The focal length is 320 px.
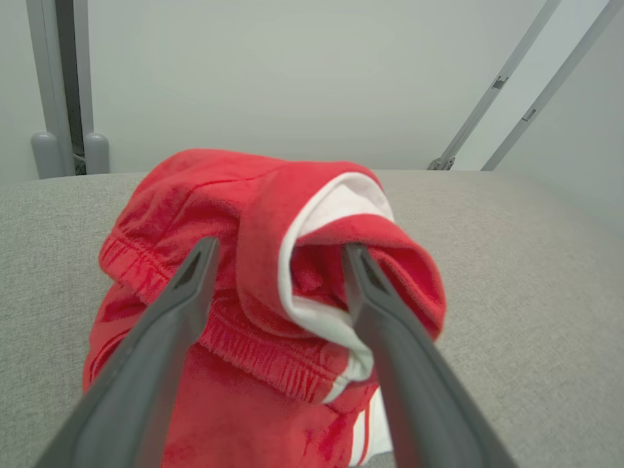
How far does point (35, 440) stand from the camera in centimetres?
13.7

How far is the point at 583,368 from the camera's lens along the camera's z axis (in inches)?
12.07

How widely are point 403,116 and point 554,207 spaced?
42.1cm

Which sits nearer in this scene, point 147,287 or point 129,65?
point 147,287

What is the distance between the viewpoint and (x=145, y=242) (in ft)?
0.425

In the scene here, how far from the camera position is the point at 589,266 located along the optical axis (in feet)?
1.607

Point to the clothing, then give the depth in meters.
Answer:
(232,195), 0.120 meters

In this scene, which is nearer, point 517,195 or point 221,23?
point 221,23

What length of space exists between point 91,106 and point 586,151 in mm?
1115

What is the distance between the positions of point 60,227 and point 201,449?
206 mm

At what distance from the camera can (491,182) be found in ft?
2.115

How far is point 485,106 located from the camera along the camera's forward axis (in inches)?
40.06

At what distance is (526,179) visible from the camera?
74.2 cm

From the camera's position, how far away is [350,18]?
0.598 metres

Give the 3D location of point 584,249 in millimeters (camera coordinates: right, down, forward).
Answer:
(444, 26, 540)

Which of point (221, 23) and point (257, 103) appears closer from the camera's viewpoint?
point (221, 23)

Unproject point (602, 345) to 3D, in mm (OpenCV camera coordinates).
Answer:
(308, 118, 348)

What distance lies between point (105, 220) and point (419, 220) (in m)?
0.342
